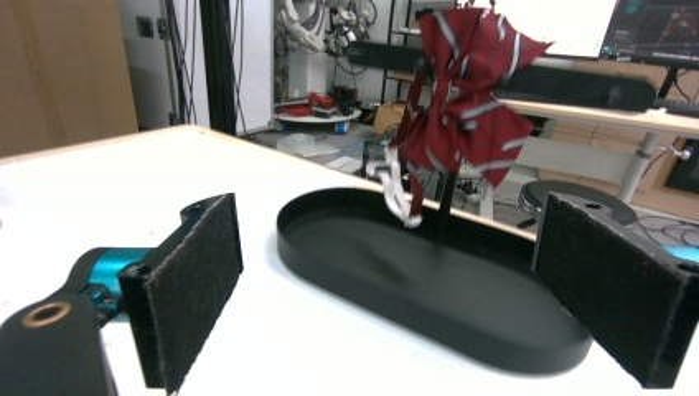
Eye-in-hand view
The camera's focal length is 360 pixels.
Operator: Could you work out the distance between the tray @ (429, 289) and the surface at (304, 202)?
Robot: 169 millimeters
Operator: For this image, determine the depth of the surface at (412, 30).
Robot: 3029 millimeters
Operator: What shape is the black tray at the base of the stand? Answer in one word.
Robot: Oval
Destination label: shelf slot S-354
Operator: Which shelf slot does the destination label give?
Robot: The destination label gives shelf slot S-354.
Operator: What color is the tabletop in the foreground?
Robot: The tabletop is white.
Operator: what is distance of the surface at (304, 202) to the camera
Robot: 408 millimeters
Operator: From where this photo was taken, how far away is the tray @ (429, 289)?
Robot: 321 millimeters
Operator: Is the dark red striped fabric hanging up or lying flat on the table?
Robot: The dark red striped fabric is hanging up.
